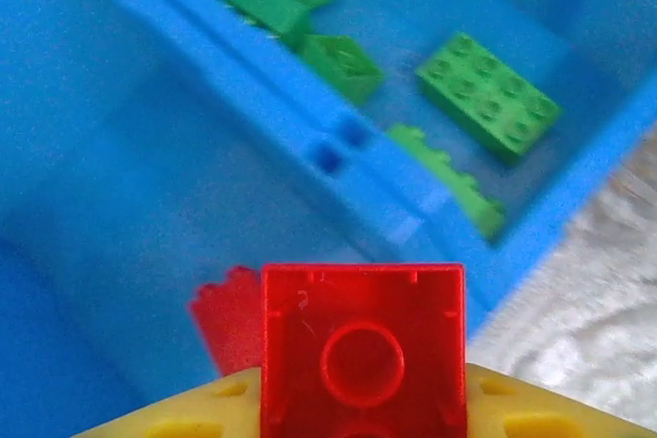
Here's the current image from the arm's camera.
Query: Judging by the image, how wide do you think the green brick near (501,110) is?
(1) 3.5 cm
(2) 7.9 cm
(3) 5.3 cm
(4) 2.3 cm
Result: (1)
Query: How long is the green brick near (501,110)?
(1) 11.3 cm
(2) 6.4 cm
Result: (2)
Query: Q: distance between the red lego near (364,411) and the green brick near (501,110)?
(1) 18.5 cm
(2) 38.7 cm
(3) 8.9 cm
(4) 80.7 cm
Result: (1)
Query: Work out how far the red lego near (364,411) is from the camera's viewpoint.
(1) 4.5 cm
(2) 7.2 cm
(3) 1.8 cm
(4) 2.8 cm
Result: (2)
